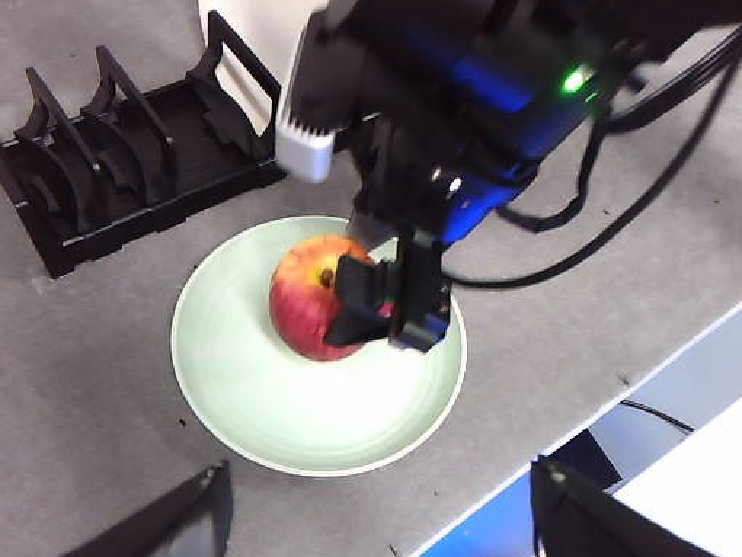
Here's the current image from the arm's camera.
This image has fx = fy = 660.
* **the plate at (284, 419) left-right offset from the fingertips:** left 65 millimetres
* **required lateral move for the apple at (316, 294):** left
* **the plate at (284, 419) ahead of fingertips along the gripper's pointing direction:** 277 millimetres
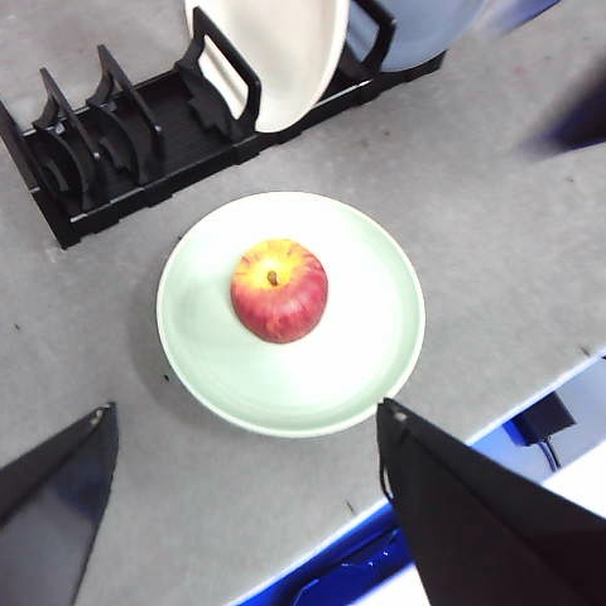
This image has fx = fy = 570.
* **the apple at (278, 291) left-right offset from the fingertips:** right 20 millimetres
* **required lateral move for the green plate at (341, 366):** right
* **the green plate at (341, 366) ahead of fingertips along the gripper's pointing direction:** 269 millimetres
